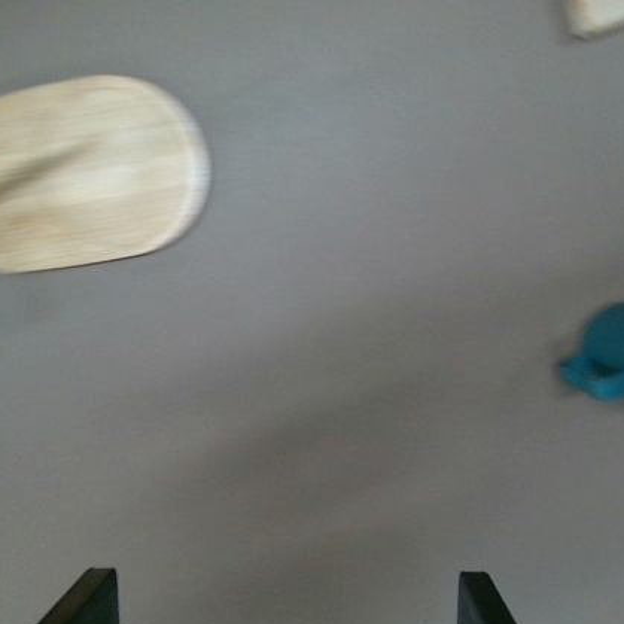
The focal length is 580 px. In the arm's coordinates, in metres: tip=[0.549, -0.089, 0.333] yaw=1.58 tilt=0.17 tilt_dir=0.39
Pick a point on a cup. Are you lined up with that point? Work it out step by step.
Cup: pixel (614, 365)
Spot straight below the gripper: (288, 340)
Error right in the image ≈ 0.259 m
Error up in the image ≈ -0.017 m
Image right, in the arm's axes = (cos(yaw), sin(yaw)) = (cos(1.58), sin(1.58)) = (-0.009, 1.000)
Image up, in the arm's axes = (-sin(yaw), cos(yaw)) = (-1.000, -0.009)
Move = error right × image right + error up × image up = 0.259 × (-0.009, 1.000) + (-0.017) × (-1.000, -0.009) = (0.015, 0.259) m
New position = tip + move = (0.549, -0.089) + (0.015, 0.259) = (0.564, 0.170) m
Distance to move = √(0.015² + 0.259²) = 0.259 m
Lined up (within 0.02 m)? 0.259 ≥ 0.02, so no
